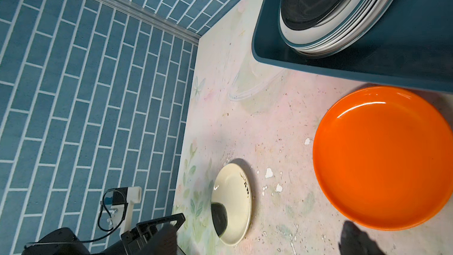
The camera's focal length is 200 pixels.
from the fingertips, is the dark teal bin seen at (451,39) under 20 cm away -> Nope.
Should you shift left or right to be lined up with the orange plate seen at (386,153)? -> Right, judging by the image.
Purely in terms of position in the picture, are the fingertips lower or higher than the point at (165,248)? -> In the picture, the fingertips appear higher than the point at (165,248).
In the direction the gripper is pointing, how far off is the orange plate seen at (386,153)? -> Roughly 5.1 in.
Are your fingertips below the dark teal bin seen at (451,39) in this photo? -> Yep.
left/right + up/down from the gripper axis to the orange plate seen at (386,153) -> Aligning the claw with the orange plate seen at (386,153) in gripper coordinates takes 6.1 in to the right and 2.1 in down.
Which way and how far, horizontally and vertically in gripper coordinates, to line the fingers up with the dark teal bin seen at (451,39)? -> Move 8.1 in to the right and 2.4 in up.
